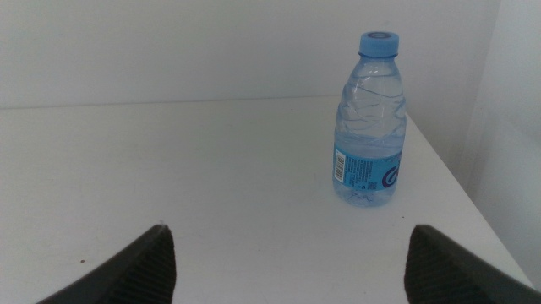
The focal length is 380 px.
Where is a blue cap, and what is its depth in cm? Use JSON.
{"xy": [378, 46], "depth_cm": 31.1}
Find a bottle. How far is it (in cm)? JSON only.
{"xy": [370, 113], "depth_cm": 34.0}
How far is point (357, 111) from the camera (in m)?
0.344
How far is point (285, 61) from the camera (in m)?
0.602
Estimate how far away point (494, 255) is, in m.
0.335
